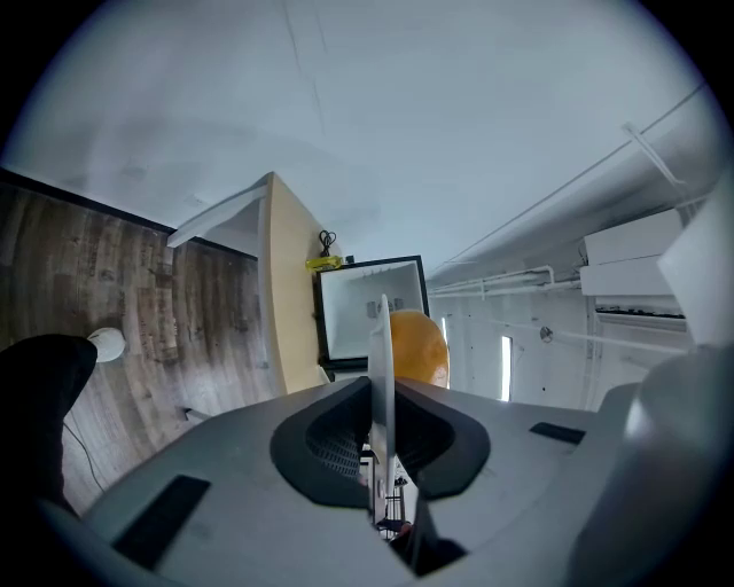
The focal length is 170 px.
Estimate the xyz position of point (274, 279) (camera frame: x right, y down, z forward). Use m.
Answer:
(-0.263, -0.037, 0.447)

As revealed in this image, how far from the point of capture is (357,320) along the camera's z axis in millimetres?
883

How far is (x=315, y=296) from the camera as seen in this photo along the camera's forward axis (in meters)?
0.741

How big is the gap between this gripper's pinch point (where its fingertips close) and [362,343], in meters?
0.781

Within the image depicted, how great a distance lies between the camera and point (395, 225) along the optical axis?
41.00 inches

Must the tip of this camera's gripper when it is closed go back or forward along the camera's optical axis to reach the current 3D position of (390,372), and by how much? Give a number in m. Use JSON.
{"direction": "back", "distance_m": 0.022}

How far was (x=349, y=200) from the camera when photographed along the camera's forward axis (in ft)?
2.346

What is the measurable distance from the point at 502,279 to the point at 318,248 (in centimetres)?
223.2

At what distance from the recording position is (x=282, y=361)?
42.6 cm

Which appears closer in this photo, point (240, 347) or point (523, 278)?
point (240, 347)

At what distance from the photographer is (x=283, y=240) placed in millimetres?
516

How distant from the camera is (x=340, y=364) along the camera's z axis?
647 millimetres

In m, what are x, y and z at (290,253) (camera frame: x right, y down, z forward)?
(-0.267, -0.131, 0.554)

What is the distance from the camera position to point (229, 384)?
879mm

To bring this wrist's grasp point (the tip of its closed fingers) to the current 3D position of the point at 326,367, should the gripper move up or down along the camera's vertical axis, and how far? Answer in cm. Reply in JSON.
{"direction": "down", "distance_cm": 24.5}

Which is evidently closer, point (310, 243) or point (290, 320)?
point (290, 320)

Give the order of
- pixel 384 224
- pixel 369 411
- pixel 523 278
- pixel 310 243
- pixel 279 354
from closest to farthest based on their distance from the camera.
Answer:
1. pixel 369 411
2. pixel 279 354
3. pixel 310 243
4. pixel 384 224
5. pixel 523 278

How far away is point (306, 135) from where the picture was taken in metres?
0.355

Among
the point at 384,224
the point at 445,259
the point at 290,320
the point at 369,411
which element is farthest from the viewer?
the point at 445,259

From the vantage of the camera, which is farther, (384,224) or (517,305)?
(517,305)

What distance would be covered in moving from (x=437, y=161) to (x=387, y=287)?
598 millimetres

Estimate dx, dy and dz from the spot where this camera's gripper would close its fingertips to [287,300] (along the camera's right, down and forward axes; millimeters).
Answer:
(-259, -26, 392)

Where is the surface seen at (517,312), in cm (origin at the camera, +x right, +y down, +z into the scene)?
(252.9, 34.4, 239.3)

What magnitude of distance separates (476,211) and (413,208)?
41.1 centimetres

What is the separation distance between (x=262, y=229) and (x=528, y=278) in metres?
2.249

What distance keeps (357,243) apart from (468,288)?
2.552 m

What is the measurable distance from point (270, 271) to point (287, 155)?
354 mm
